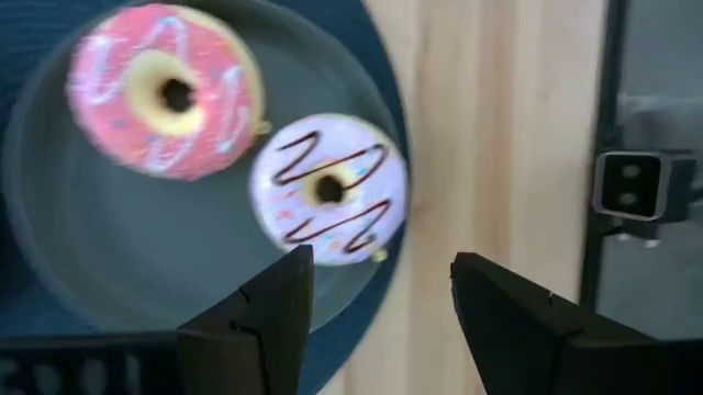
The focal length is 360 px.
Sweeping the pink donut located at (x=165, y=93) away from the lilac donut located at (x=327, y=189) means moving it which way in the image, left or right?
left

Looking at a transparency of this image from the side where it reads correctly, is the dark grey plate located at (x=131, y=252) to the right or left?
left

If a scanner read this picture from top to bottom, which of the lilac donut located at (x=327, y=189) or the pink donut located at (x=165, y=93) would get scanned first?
the pink donut

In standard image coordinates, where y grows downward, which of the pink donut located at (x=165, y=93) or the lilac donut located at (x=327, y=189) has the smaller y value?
the pink donut

